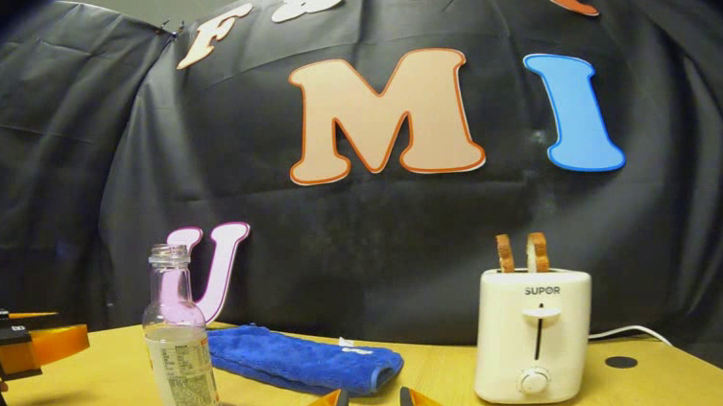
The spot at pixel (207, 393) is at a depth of 8 in.
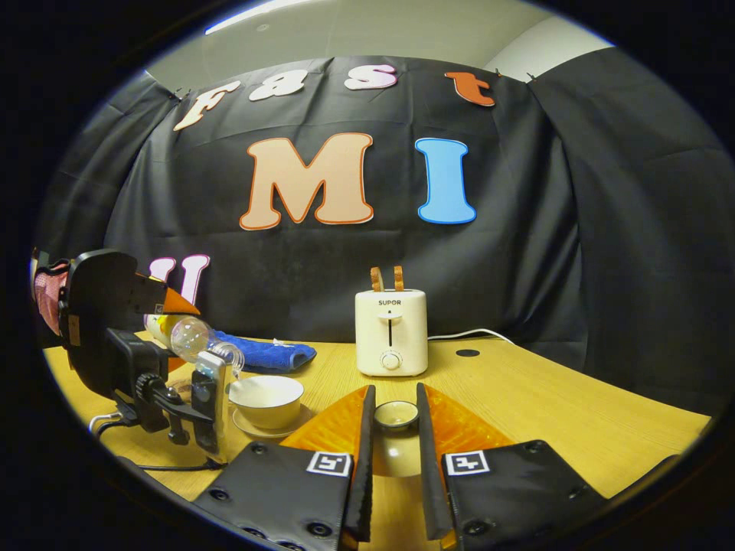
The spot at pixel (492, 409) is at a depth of 10 in.
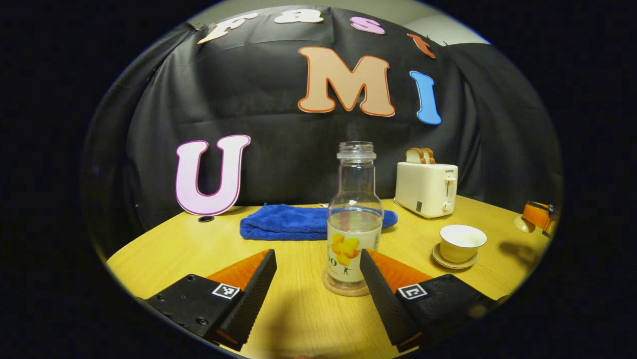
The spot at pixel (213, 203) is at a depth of 17 in.
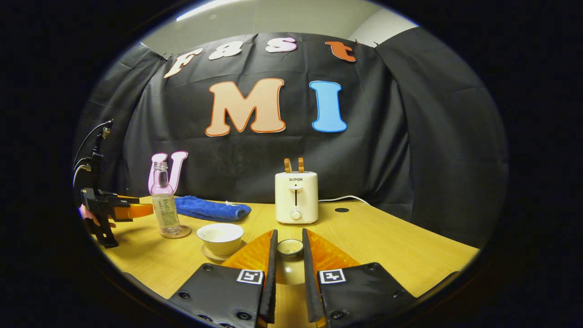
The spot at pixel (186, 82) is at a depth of 25 in.
